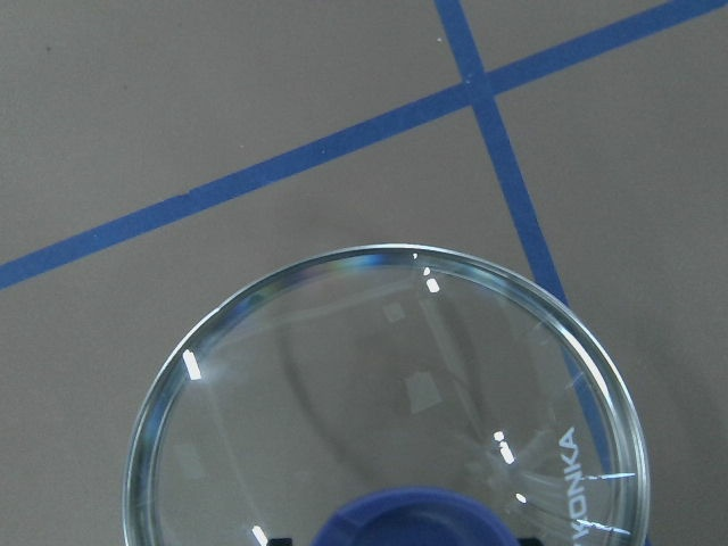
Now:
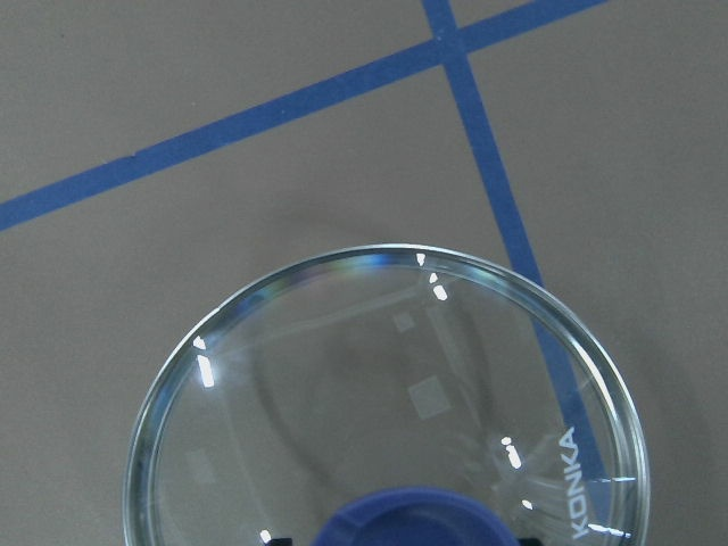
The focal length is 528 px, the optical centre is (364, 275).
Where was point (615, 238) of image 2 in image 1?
[640, 265]
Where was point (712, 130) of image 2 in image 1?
out of view
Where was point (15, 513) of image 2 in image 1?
[73, 525]
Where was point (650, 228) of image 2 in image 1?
[673, 255]
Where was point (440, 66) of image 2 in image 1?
[469, 107]
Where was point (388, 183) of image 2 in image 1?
[421, 216]
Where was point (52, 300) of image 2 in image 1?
[112, 326]
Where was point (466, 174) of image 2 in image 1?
[495, 207]
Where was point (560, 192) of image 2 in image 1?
[585, 223]
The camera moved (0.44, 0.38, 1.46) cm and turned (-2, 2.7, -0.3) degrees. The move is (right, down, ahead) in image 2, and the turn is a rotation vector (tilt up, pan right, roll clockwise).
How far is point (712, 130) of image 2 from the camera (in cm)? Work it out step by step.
Same point in image 1: out of view, so can't triangulate
Depth by eye ≈ 21.7 cm
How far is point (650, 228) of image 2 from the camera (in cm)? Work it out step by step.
Same point in image 1: (673, 255)
Lens distortion: small
Without the rotation = (673, 255) rotated by (2, -2.7, 0.3) degrees = (641, 239)
Shift in y = 239 - 228 = 11 px
Pixels from centre = 239 - 275 = -36 px
Depth = (focal length · move down - pixels from centre · move ahead) / shift = (528 · 0.38 - (-36) · 1.46) / 11 = (200.64 - (-52.56)) / 11 = 253.2 / 11 = 23.0 cm
